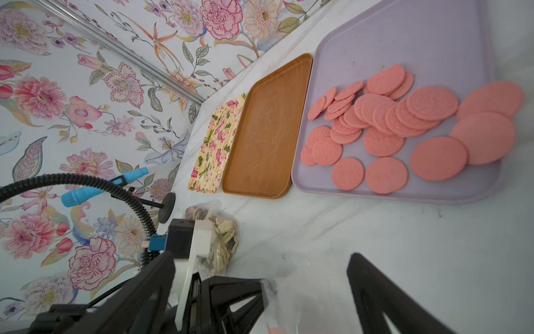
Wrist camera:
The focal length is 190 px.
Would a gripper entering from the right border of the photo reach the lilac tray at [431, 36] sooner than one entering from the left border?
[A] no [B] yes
B
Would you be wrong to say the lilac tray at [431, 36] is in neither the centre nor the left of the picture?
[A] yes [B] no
B
